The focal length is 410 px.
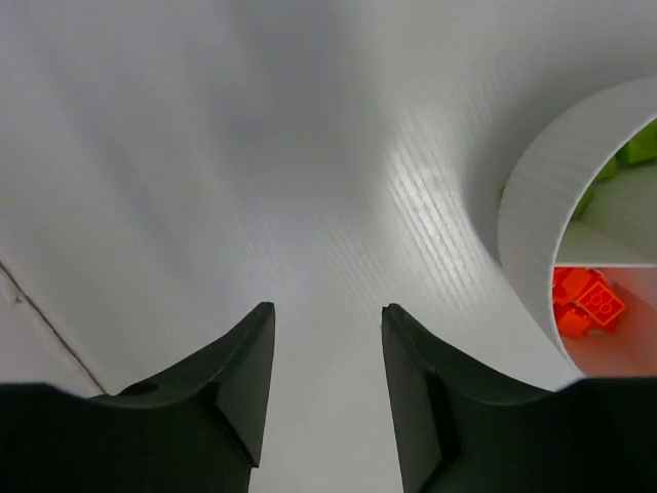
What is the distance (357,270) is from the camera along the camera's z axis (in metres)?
0.266

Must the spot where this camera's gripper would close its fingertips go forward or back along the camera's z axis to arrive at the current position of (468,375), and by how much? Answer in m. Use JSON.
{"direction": "back", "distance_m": 0.068}

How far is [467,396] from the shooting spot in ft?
0.209

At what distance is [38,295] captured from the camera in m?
0.285

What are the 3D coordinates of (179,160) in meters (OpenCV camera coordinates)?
(-0.096, -0.056, 0.247)

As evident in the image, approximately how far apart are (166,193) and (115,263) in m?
0.065

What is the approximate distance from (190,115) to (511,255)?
0.196 meters

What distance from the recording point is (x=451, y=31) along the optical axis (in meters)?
0.216

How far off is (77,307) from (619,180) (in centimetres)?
34.8

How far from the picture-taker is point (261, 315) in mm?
129

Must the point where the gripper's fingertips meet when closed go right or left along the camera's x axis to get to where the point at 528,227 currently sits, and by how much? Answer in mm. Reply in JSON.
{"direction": "right", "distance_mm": 90}

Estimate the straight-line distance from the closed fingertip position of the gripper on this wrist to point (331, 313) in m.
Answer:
0.131

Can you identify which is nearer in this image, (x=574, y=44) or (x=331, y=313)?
(x=574, y=44)

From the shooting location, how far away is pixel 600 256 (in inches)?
6.59

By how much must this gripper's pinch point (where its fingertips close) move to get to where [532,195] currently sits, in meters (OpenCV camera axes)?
(0.092, -0.047, 0.034)

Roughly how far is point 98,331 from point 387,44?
0.275 meters

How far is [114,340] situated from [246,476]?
24.3cm

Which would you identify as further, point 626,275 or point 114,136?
point 114,136

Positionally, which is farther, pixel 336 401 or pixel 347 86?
pixel 336 401

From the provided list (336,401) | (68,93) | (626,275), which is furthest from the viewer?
(336,401)

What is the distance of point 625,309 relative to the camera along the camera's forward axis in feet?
0.703

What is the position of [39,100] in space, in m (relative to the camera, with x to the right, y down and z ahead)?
(-0.177, -0.090, 0.238)

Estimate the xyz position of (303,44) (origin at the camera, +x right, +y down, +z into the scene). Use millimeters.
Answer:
(-18, -114, 221)

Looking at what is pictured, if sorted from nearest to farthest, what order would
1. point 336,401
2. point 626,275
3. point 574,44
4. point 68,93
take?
point 626,275 → point 574,44 → point 68,93 → point 336,401

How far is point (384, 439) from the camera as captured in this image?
314 millimetres

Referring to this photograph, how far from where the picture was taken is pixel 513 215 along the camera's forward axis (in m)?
0.200

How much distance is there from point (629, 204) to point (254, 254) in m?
0.208
